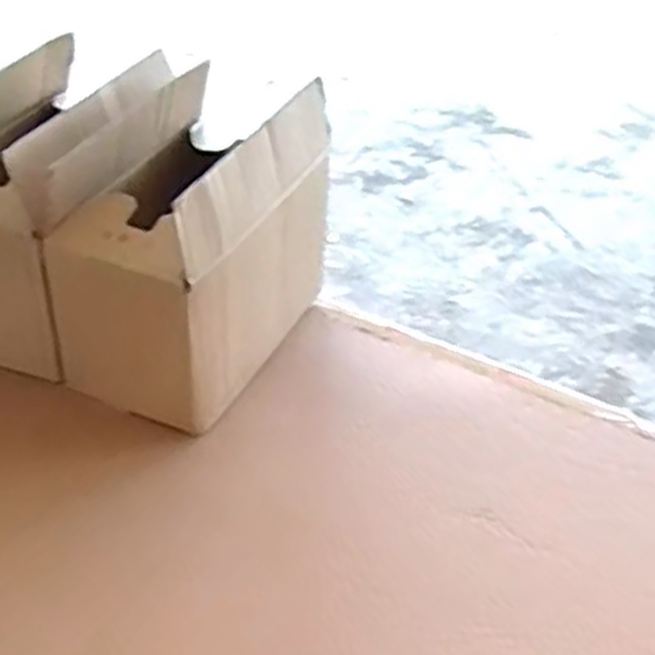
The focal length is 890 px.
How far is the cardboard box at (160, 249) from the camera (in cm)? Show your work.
Edges: (62, 377), (329, 184)
Physical span ≈ 27.6 cm
Span in pixels = √((329 − 62)² + (377 − 184)²) = 329 px
Depth = focal length × physical span ÷ span in pixels = 890 × 27.6 ÷ 329 = 74.7 cm
